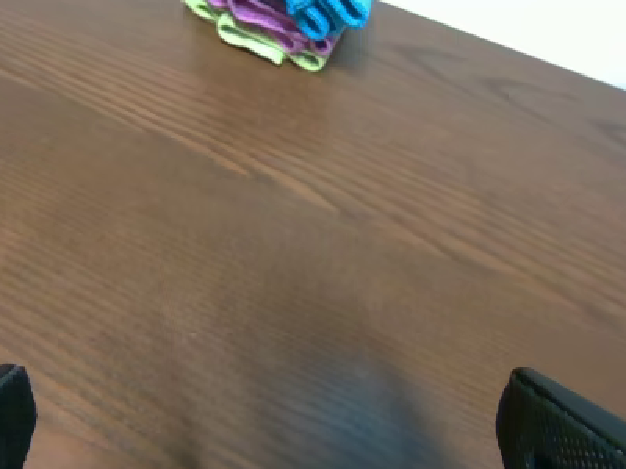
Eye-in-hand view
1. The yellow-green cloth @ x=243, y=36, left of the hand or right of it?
left
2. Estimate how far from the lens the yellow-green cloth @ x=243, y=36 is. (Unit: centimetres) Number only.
42.3
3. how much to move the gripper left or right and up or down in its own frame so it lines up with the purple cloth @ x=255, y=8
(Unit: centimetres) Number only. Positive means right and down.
-0.5, -4.2
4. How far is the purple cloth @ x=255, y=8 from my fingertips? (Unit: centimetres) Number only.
36.5
